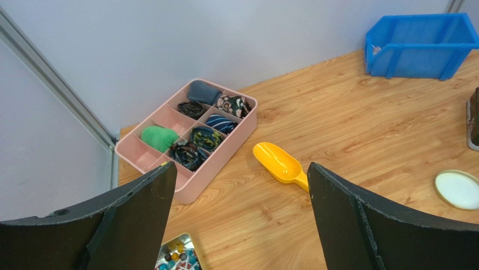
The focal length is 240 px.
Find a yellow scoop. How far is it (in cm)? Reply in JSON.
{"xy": [283, 166], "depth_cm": 52.8}
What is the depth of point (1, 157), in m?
0.398
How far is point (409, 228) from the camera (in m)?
0.058
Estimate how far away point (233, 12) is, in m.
0.611
